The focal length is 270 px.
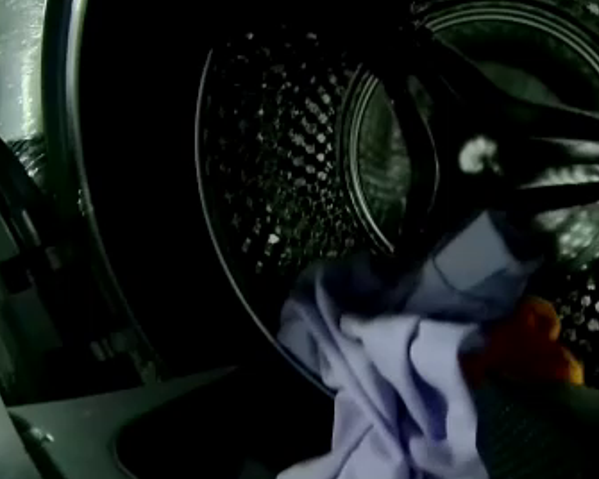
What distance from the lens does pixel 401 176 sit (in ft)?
1.494

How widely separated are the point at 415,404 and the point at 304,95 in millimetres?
408

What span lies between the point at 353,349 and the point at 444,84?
1.402 ft

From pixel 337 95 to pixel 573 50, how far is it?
1.253 feet

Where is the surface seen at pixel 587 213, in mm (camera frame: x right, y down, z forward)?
(428, -44, 263)

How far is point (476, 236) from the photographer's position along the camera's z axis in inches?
5.53

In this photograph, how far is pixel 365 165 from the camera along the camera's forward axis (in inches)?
19.89

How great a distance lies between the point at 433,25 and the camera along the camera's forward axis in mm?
335

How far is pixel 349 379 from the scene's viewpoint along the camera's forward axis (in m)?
0.135

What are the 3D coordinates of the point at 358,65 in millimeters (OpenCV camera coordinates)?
(89, -302, 414)

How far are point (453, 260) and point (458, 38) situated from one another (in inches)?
15.86

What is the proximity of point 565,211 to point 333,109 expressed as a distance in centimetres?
42.3

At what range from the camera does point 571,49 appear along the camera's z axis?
21.3cm

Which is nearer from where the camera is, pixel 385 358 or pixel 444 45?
pixel 385 358

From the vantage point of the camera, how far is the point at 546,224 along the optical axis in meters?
0.313

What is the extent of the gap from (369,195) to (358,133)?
0.407 ft

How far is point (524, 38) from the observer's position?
25.4cm

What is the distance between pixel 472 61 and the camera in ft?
1.037

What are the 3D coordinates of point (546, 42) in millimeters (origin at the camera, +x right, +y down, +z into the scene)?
(335, -299, 235)

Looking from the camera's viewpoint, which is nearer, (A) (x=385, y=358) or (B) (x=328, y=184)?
(A) (x=385, y=358)
